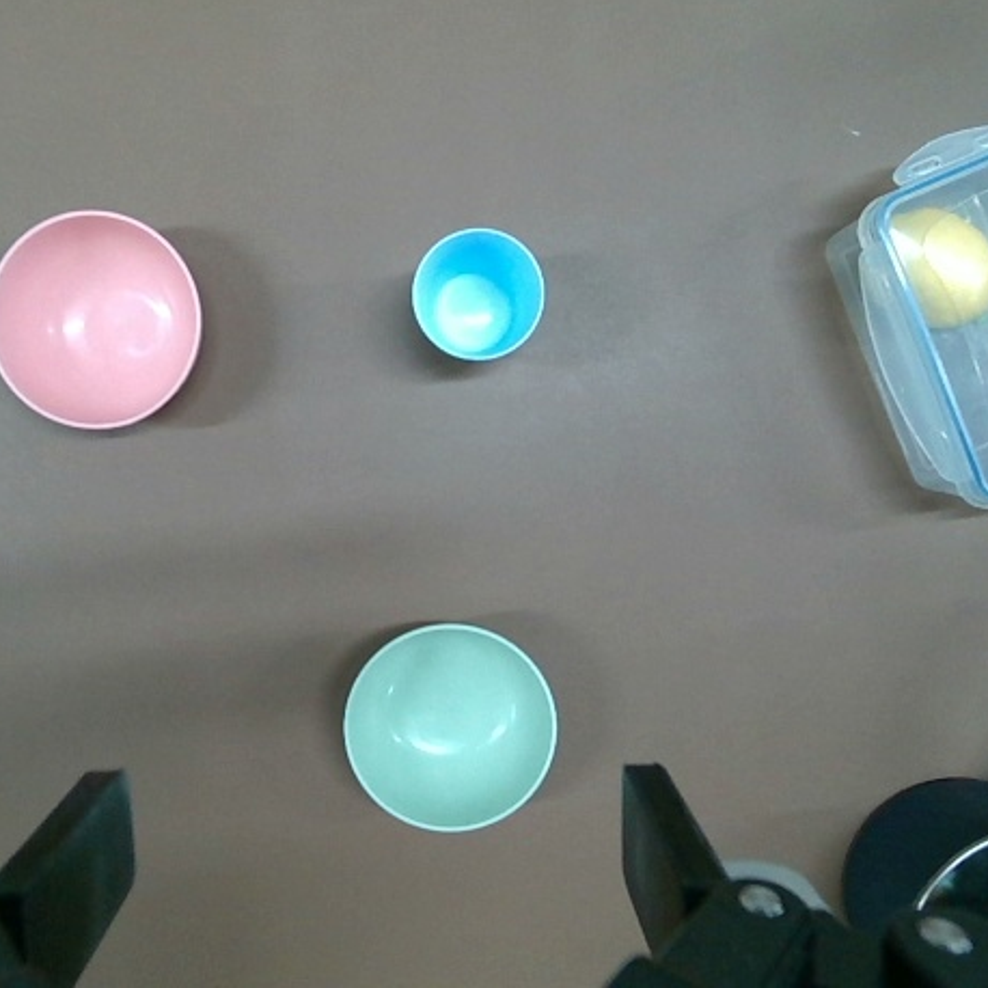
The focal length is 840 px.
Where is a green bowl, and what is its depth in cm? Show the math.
Location: (451, 719)
Opposite edges: (346, 728), (555, 728)
Size in the image = 555 − 346 = 209 px
Physical size ≈ 14.0 cm
Distance from the camera = focal length × physical size / size in the image = 840 × 14.0 / 209 = 56.3 cm
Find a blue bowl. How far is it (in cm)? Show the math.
Location: (479, 281)
Opposite edges: (478, 229), (478, 359)
Size in the image = 359 − 229 = 130 px
Physical size ≈ 8.7 cm
Distance from the camera = focal length × physical size / size in the image = 840 × 8.7 / 130 = 56.2 cm
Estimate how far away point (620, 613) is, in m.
0.578
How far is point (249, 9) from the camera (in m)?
0.553
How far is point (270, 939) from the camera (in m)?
0.595
